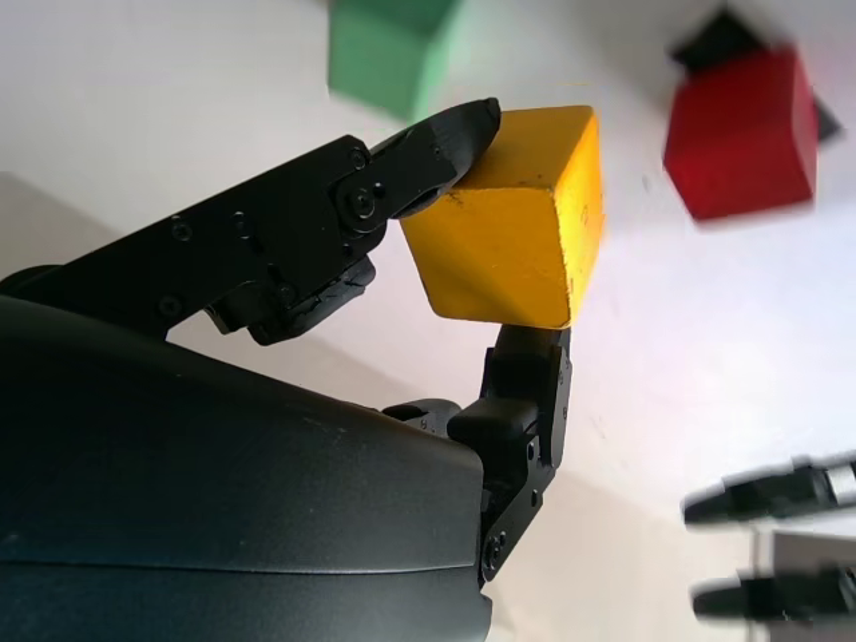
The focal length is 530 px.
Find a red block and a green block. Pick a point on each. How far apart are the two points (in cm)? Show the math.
Red block: pixel (745, 130), depth: about 19.5 cm
Green block: pixel (395, 54), depth: about 21.8 cm
Difference across the image: about 13.9 cm
Depth difference = 21.8 - 19.5 = 2.3 cm
Distance = sqrt(difference across the image^2 + depth difference^2) = sqrt(13.9^2 + 2.3^2) = 14.1 cm
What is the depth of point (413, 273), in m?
0.451
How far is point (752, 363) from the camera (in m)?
0.404
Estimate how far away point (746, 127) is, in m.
0.195
